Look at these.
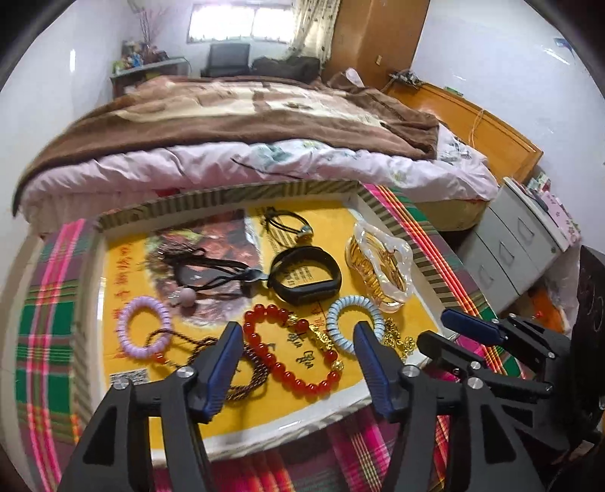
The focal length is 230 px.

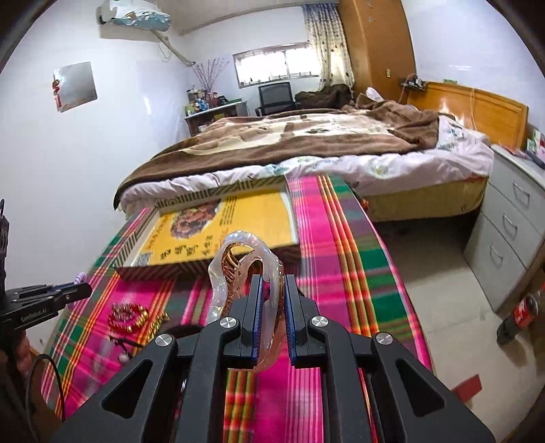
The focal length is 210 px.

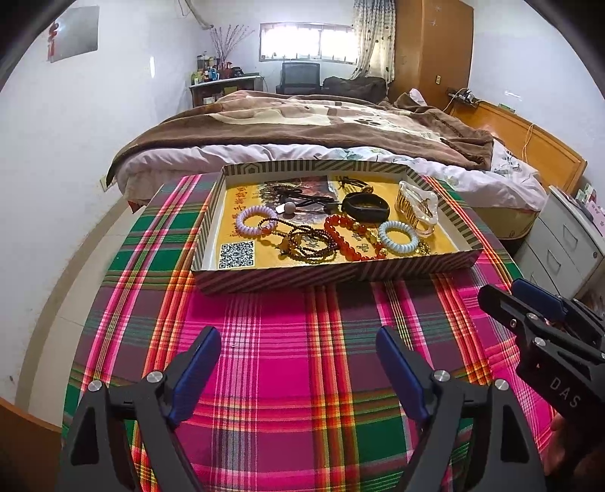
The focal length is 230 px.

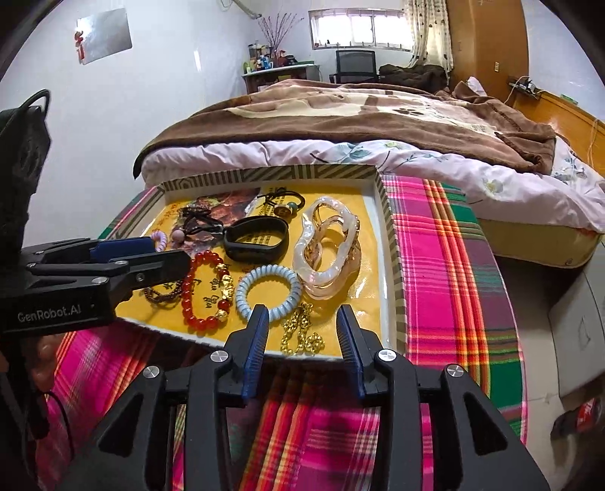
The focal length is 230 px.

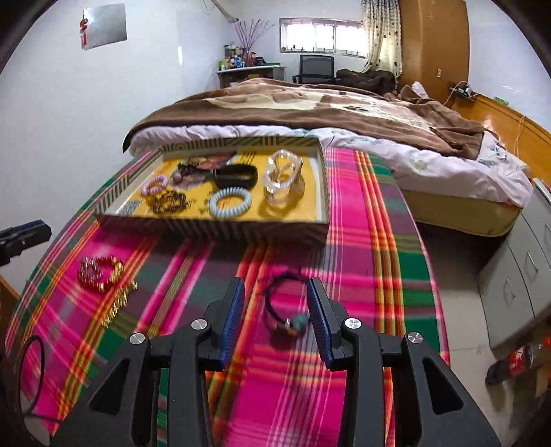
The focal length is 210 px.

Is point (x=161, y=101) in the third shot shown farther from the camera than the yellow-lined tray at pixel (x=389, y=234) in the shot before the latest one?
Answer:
yep
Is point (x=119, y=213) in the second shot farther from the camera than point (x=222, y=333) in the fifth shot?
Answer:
yep
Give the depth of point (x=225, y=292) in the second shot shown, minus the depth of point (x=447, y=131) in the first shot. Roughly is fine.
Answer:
-81 centimeters
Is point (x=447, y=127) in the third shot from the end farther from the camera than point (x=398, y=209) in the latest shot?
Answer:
yep
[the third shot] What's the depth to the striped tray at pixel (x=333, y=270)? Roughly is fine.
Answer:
approximately 20 centimeters
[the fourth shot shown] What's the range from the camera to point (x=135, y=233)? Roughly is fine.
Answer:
approximately 27 centimeters
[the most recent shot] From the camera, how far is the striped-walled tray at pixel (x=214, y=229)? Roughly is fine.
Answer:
approximately 21 centimeters
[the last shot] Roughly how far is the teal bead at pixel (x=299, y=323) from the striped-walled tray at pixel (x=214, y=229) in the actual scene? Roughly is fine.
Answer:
approximately 12 centimeters
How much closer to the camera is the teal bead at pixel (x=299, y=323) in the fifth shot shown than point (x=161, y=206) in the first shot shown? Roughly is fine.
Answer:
6 centimeters
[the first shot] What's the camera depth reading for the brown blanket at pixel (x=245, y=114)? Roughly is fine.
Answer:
approximately 65 centimeters
